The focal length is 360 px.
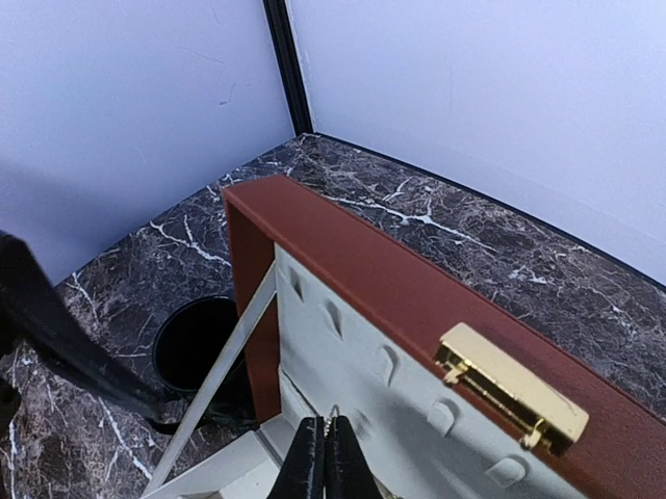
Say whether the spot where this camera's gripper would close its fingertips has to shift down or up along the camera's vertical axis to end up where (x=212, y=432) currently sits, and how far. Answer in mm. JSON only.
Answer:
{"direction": "down", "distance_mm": 110}

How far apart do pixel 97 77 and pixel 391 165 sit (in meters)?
0.493

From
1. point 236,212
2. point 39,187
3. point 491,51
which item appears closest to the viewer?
point 236,212

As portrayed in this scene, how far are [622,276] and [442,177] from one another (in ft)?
1.002

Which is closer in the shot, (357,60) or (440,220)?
(440,220)

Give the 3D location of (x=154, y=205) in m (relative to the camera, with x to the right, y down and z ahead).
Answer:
(-0.310, -0.082, 0.602)

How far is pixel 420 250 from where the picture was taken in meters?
0.399

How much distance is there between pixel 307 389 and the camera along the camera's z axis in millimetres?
177

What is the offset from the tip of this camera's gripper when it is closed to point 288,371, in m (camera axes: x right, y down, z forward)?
(-0.020, 0.016, 0.098)

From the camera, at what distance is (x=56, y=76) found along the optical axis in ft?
1.281

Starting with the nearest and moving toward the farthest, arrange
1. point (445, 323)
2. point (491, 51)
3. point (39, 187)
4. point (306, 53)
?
point (445, 323) < point (491, 51) < point (39, 187) < point (306, 53)

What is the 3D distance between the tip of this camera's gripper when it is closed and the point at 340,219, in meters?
0.066

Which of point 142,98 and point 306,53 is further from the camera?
point 306,53

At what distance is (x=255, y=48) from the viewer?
23.42 inches

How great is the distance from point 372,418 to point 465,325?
83 mm

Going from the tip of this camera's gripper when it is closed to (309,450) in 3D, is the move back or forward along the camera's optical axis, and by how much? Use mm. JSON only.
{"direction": "back", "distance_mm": 20}

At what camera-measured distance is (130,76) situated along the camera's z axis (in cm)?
47.2

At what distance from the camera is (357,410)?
13.9 cm

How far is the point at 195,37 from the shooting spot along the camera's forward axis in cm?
51.1

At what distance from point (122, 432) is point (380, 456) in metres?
0.282

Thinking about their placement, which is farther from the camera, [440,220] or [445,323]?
[440,220]

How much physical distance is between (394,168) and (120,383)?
50.4 centimetres

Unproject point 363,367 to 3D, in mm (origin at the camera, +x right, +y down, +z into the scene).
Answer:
(15, 43, 125)

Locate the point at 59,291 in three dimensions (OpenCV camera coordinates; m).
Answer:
(-0.424, 0.067, 0.464)

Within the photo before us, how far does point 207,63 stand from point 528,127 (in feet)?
1.711

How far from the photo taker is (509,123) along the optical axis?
0.384 m

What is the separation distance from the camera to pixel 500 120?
39.2cm
